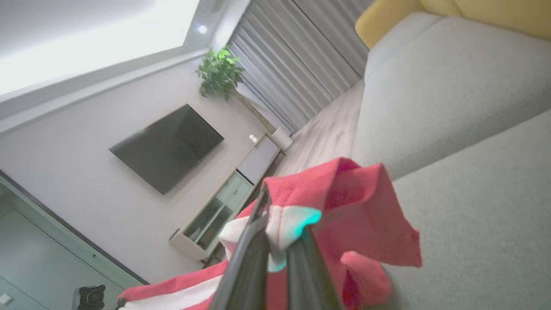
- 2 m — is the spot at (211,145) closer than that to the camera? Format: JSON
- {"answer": false}
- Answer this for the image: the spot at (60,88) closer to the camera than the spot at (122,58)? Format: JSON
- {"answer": true}
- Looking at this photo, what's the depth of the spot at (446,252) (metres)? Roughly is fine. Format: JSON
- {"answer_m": 0.3}
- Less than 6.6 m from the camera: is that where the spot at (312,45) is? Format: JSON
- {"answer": true}
